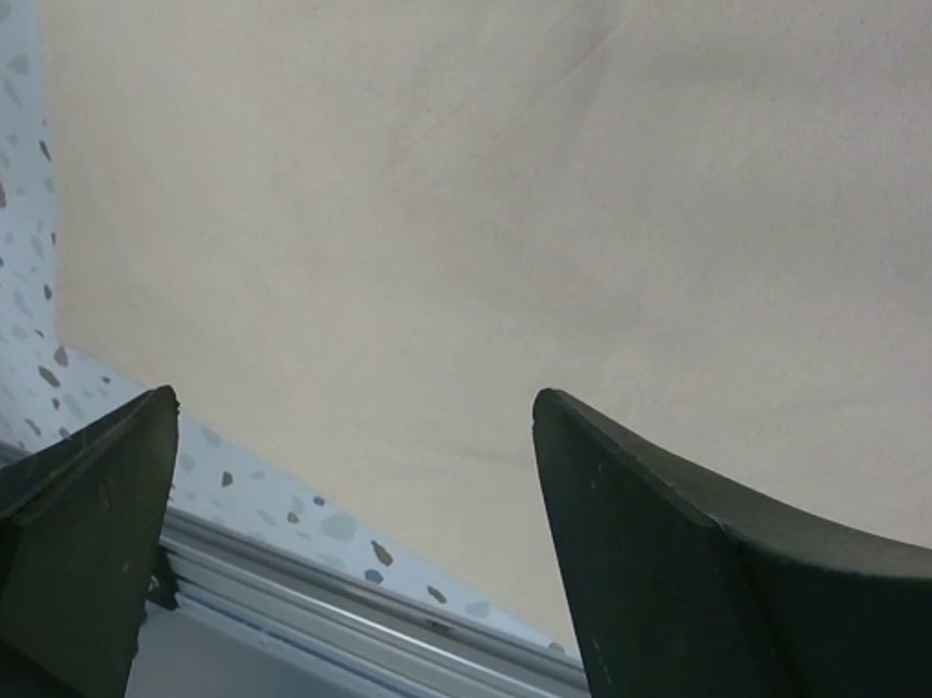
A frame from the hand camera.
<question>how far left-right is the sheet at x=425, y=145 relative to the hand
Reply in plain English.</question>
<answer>It comes to 2.6 centimeters to the right.</answer>
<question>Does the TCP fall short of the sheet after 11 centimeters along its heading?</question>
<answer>yep</answer>
